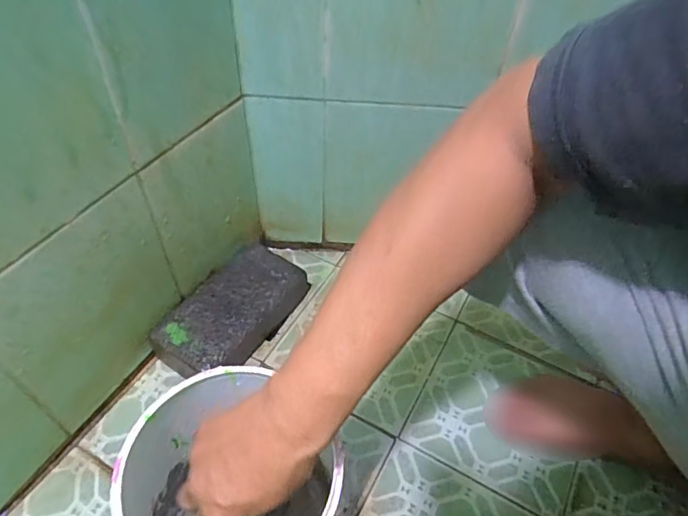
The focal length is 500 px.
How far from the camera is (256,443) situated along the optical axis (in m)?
0.334

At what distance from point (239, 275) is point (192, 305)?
7.7cm

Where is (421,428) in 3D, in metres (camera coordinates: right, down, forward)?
(0.098, 0.216, 0.630)

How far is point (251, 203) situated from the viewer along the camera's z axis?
0.719 m

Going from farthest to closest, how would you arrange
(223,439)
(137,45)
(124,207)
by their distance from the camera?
1. (124,207)
2. (137,45)
3. (223,439)

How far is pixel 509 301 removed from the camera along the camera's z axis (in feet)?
1.436

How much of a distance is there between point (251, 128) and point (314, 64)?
122 millimetres

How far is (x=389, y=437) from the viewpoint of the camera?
0.619 m

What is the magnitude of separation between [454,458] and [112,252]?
18.21 inches

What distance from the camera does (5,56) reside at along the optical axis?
359 millimetres

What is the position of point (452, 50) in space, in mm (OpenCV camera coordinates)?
(119, -228, 550)

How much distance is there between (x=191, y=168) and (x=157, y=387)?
0.287m

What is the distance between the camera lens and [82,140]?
0.449 m

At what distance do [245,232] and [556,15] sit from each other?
1.551ft

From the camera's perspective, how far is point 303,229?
781 mm

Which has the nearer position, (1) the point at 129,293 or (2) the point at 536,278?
(2) the point at 536,278

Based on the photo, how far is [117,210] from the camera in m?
0.523

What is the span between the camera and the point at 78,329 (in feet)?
1.736

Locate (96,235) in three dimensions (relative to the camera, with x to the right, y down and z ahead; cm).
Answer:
(-25.3, -2.3, 51.2)

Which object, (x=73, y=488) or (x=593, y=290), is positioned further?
(x=73, y=488)

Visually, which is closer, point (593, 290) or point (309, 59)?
point (593, 290)

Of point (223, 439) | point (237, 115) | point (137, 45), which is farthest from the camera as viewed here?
point (237, 115)

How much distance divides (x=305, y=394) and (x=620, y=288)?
22.5 cm
